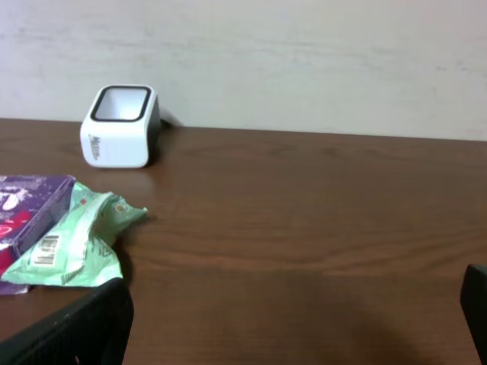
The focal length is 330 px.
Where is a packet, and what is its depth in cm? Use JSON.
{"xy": [70, 260], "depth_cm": 26.8}
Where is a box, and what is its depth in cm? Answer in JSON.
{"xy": [16, 204], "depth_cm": 29.2}
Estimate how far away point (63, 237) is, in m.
0.27
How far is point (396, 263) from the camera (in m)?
0.34
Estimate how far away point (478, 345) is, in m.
0.09
